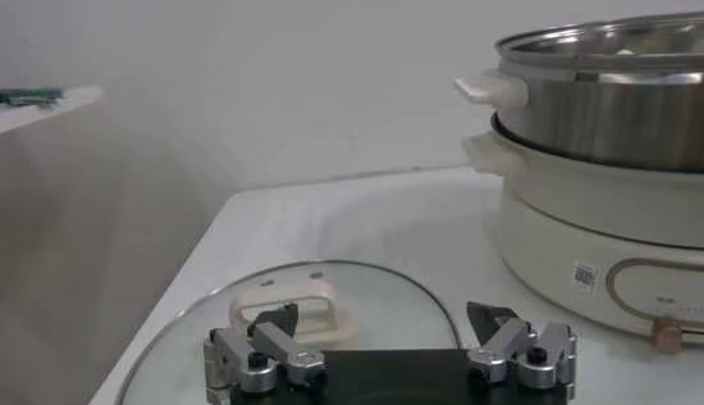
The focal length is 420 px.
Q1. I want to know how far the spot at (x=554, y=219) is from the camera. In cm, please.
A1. 33.6 cm

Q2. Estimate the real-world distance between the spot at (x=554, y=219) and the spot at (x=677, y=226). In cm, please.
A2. 8.2 cm

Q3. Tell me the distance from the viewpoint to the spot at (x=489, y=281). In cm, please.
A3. 42.4 cm

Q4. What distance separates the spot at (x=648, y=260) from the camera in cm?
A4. 28.9 cm

